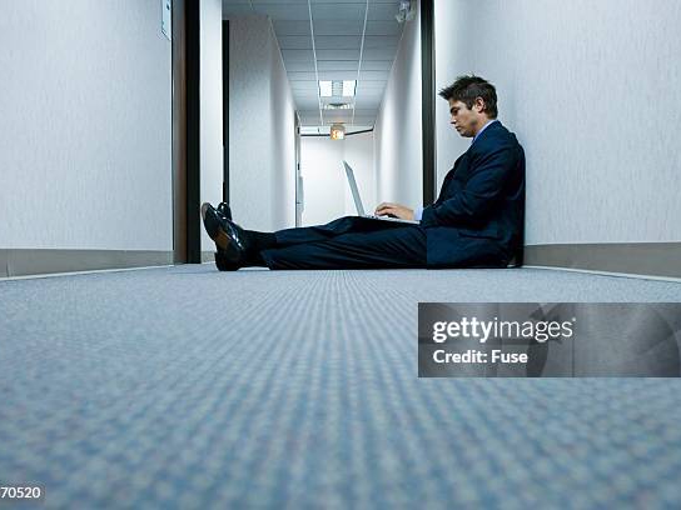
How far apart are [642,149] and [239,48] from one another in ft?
16.3

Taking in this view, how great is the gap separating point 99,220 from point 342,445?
2682mm

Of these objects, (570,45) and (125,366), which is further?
(570,45)

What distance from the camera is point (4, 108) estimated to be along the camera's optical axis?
201cm

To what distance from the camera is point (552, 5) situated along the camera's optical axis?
2.48 meters

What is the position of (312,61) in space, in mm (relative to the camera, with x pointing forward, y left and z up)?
(7470, 312, 2144)

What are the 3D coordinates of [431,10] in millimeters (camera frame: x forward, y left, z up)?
(5144, -695, 1872)

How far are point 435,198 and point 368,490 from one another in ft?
15.9

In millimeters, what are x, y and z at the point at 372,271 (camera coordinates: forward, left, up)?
(2356, -112, -59)

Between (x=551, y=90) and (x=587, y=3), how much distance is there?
0.42 metres

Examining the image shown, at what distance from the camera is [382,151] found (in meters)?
9.63

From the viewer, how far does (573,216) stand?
7.63 ft

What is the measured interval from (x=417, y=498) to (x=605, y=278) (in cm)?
169

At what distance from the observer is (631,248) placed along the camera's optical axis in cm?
187

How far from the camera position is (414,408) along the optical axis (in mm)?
403

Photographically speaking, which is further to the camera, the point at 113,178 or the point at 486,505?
the point at 113,178

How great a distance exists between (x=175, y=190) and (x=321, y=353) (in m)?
3.66

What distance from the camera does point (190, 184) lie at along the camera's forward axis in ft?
14.0

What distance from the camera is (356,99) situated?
31.0 feet

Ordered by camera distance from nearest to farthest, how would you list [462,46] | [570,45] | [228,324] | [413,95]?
[228,324] → [570,45] → [462,46] → [413,95]

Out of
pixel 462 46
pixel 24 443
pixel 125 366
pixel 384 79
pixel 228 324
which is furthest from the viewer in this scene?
pixel 384 79

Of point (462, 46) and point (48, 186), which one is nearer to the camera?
point (48, 186)

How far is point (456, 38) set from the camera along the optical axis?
424 centimetres
